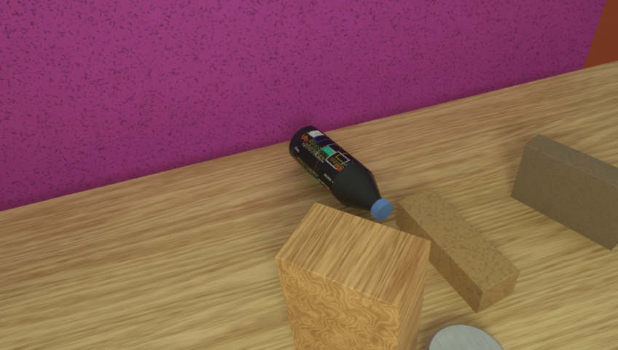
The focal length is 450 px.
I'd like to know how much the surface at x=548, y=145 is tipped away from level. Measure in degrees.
0 deg
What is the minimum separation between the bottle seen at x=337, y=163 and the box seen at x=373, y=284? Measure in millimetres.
136 mm
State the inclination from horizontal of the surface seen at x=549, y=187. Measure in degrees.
90 deg
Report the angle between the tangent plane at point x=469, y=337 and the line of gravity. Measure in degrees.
90 deg
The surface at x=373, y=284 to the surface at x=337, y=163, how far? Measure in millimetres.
322 mm
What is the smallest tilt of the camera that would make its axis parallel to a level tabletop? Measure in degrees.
41 deg
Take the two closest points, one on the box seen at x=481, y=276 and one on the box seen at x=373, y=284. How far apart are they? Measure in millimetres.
84 mm
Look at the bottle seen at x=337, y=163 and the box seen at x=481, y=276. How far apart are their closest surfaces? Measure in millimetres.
6 mm
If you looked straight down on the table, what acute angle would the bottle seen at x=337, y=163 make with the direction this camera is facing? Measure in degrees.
28 deg
